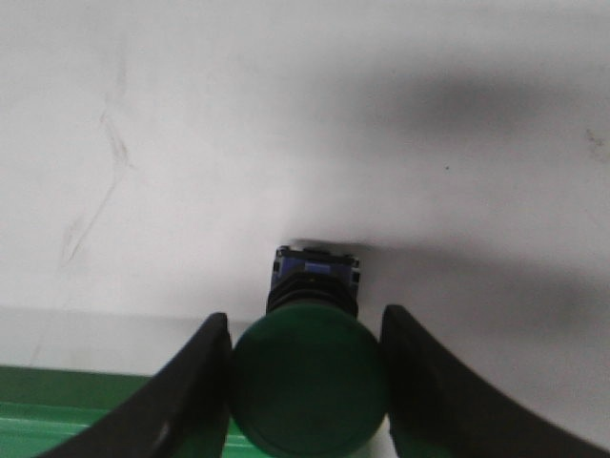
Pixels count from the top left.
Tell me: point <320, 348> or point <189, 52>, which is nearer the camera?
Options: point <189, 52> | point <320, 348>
point <320, 348>
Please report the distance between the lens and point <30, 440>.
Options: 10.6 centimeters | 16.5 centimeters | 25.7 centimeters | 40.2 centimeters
16.5 centimeters
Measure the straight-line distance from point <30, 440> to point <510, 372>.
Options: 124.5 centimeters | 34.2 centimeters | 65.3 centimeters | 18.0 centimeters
18.0 centimeters
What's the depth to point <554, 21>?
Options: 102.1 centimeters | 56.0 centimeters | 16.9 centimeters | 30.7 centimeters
16.9 centimeters
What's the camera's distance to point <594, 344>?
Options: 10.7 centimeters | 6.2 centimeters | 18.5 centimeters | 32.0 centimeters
18.5 centimeters
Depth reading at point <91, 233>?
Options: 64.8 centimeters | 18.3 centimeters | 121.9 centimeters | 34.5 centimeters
18.3 centimeters
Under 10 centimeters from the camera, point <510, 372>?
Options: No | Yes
No
